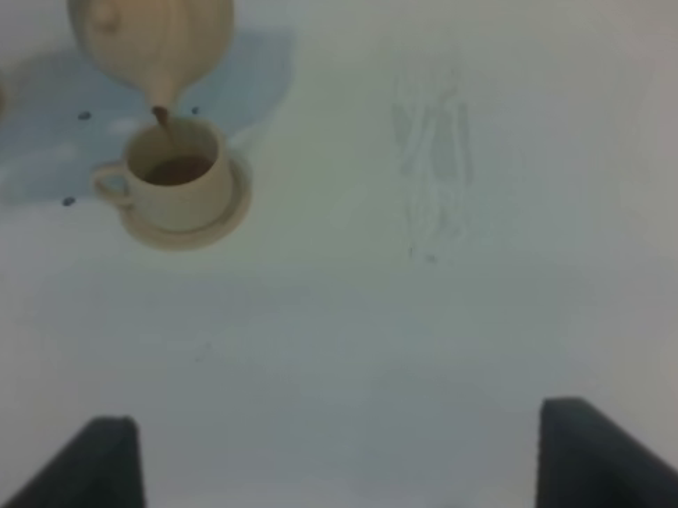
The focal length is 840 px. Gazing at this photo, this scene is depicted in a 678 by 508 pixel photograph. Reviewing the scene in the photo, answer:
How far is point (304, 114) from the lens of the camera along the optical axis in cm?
51.3

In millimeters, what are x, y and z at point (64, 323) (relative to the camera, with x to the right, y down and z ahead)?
(-139, 35, 421)

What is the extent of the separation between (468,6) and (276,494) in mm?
364

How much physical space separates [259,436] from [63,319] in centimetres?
12.3

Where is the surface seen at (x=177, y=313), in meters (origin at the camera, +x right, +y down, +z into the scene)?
(-0.082, 0.030, 0.423)

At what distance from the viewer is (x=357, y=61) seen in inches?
21.34

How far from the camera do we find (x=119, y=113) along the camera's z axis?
519mm

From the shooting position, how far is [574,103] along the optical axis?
0.510 metres

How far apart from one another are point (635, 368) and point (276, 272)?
179 millimetres

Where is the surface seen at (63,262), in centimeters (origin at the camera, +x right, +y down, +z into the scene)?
(-14.8, 0.5, 44.6)

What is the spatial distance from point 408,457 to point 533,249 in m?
0.135

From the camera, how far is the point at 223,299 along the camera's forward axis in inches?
16.84

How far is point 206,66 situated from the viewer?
401 millimetres

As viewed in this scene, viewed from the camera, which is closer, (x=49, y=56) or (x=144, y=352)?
(x=144, y=352)

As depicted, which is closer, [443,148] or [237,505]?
[237,505]

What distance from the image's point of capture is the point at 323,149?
49.3 cm

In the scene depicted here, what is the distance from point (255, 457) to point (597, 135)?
10.68 inches

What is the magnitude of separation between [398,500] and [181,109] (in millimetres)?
281

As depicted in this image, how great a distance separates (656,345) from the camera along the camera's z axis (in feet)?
1.326

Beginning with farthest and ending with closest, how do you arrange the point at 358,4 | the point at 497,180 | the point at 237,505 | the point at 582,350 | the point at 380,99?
the point at 358,4 → the point at 380,99 → the point at 497,180 → the point at 582,350 → the point at 237,505

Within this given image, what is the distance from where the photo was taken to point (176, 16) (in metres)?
0.375

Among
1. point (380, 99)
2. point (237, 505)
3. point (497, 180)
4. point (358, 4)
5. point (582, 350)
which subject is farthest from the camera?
point (358, 4)

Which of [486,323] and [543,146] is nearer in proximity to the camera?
[486,323]
